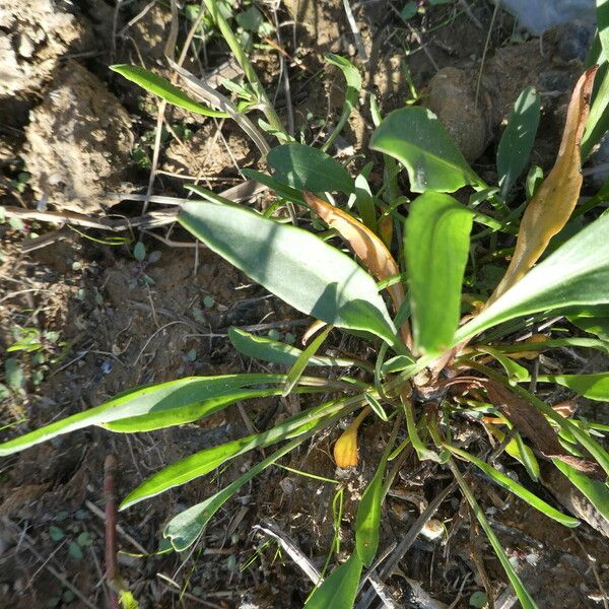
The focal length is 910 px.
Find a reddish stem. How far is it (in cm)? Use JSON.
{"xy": [110, 530], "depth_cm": 34.4}
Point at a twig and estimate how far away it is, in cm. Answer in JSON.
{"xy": [290, 550], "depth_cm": 32.5}
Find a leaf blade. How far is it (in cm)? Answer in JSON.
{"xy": [287, 258], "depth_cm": 27.3}
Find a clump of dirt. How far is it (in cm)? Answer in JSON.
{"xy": [77, 142], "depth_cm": 34.0}
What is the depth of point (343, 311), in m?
0.282
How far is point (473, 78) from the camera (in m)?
0.338
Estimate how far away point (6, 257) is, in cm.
36.0
